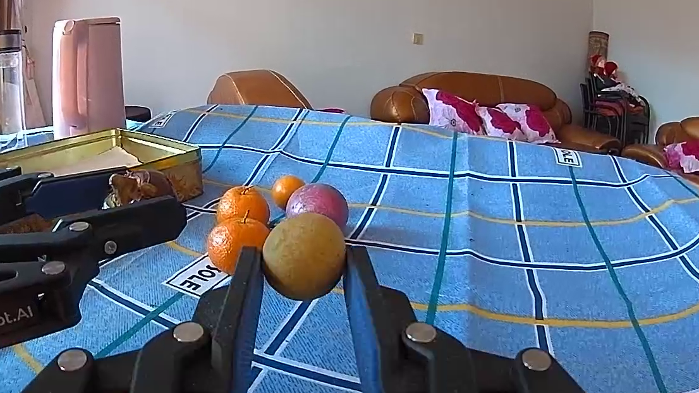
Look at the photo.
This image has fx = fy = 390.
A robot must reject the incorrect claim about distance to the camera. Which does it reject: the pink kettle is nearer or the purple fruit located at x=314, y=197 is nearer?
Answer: the pink kettle is nearer
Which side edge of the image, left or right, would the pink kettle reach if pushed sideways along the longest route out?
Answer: right
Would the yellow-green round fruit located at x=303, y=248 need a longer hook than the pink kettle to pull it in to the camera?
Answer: no
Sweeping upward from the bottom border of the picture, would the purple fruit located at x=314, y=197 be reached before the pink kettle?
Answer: yes
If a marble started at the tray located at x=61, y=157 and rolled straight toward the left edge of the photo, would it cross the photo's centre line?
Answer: no
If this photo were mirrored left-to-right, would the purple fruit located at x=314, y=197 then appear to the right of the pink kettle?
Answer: no
